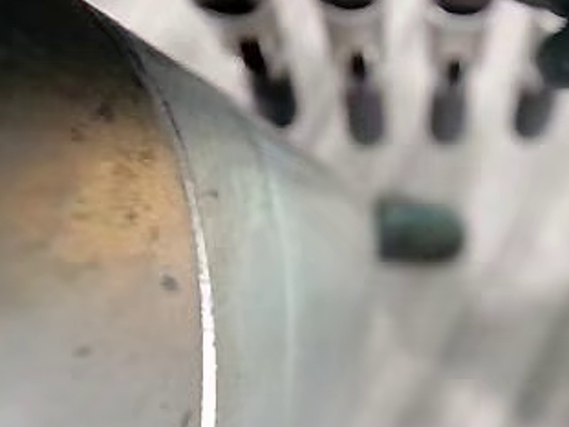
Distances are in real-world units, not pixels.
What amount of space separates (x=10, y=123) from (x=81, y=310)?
0.095 ft

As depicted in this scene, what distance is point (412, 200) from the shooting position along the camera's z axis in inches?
20.21

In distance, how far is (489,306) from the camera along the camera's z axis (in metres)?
0.51

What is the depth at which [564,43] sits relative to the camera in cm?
6.2

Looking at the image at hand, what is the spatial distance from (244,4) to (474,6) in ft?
0.16

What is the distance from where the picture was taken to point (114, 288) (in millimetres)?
92

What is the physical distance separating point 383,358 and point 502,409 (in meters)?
0.13

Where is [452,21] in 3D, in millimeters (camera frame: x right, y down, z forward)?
(37, -42, 119)

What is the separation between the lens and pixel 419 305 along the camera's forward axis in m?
0.51

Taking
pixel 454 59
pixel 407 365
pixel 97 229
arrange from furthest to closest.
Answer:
pixel 407 365, pixel 454 59, pixel 97 229

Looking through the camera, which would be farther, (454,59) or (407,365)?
(407,365)

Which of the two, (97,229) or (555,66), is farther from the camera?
(97,229)

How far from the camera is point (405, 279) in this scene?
0.51 m

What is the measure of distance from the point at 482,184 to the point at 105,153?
1.542ft

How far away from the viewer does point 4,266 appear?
0.08 m

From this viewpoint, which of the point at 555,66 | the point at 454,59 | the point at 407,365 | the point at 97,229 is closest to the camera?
the point at 555,66

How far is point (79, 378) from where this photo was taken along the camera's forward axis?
0.278 feet

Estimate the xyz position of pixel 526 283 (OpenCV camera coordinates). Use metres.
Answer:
(0.236, 0.067, 0.505)

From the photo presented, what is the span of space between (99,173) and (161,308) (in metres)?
0.02

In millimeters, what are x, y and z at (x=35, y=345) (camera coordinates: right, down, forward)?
(-33, 18, 82)

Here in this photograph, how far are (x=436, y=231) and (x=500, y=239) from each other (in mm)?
65

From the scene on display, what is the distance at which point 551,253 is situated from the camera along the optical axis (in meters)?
0.51

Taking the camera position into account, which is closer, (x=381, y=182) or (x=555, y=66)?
(x=555, y=66)
